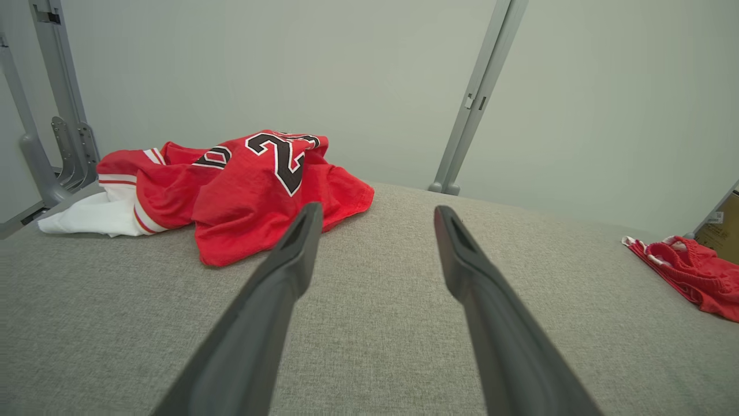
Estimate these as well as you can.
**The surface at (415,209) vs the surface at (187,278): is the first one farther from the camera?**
yep

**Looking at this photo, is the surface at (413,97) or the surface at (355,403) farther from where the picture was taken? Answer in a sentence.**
The farther one is the surface at (413,97).

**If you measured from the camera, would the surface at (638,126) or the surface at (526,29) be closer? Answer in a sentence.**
Pretty sure it's the surface at (526,29).

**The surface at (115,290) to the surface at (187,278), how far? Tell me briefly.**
Straight line: 4.8 cm.

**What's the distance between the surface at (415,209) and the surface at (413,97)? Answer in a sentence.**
My estimate is 37.1 cm.

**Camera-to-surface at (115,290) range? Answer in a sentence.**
It's about 20.1 cm away.

